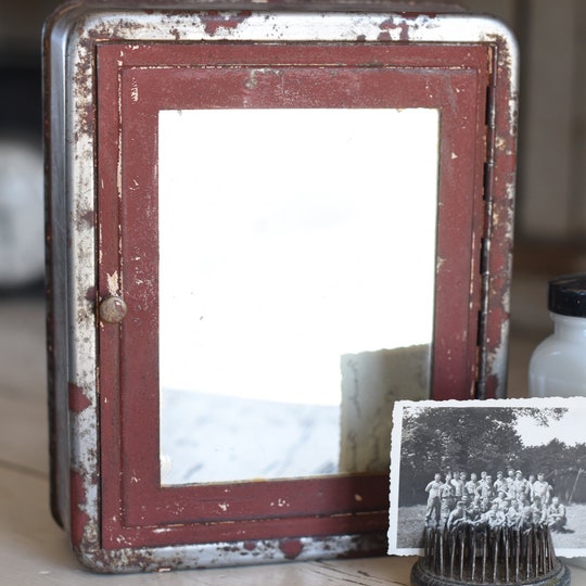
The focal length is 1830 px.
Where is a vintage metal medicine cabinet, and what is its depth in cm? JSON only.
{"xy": [266, 265], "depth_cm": 83.7}
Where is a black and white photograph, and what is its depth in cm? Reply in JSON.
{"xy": [514, 469], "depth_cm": 81.8}
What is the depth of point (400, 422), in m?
0.815
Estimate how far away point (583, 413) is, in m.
0.819
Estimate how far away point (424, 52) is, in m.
0.833
